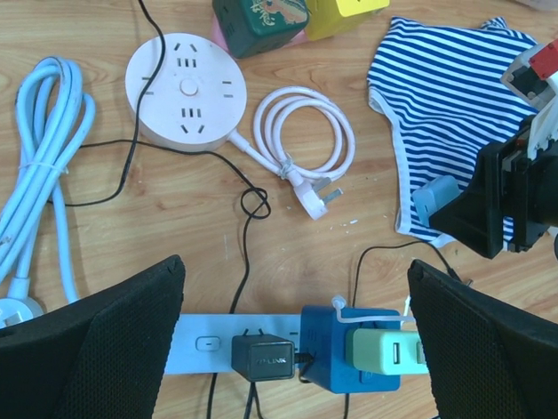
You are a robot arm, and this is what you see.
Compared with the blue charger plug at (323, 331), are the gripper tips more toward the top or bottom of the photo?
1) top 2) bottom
1
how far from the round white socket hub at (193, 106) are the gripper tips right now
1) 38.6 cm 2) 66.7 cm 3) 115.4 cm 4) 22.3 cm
4
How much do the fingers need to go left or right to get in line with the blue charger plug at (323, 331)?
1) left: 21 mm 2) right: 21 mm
2
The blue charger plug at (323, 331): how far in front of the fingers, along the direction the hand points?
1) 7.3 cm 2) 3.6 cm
2
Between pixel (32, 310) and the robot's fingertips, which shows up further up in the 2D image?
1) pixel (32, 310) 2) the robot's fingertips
2
